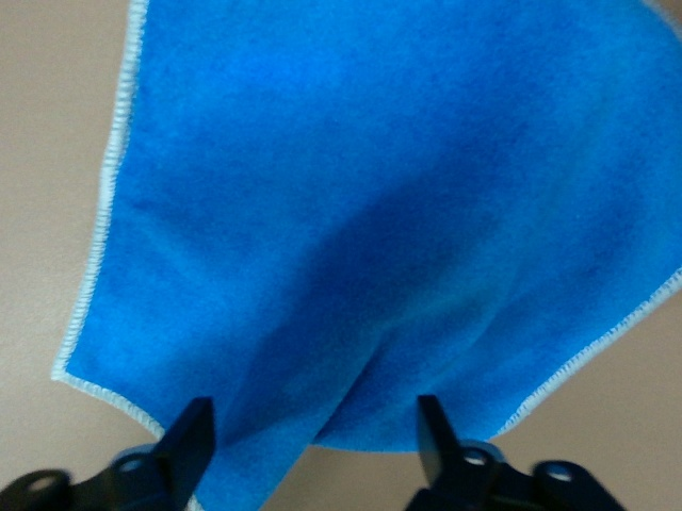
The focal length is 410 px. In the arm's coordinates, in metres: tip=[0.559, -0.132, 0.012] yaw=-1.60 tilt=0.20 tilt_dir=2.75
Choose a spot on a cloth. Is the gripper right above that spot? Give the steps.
Cloth: at (373, 204)
Going straight down, the gripper lands at: (316, 407)
Gap right in the image ≈ 0.022 m
Gap up in the image ≈ 0.079 m
Image right, in the arm's axes = (cos(yaw), sin(yaw)) = (cos(-1.60), sin(-1.60)) = (-0.029, -1.000)
Image up, in the arm's axes = (-sin(yaw), cos(yaw)) = (1.000, -0.029)
Move = gap right · image right + gap up · image up = 0.022 · (-0.029, -1.000) + 0.079 · (1.000, -0.029) = (0.078, -0.024) m
Target = tip + move = (0.559, -0.132) + (0.078, -0.024) = (0.637, -0.156) m
Distance to move = √(0.078² + (-0.024)²) = 0.082 m
Lined up (within 0.02 m)? 0.082 ≥ 0.02, so no
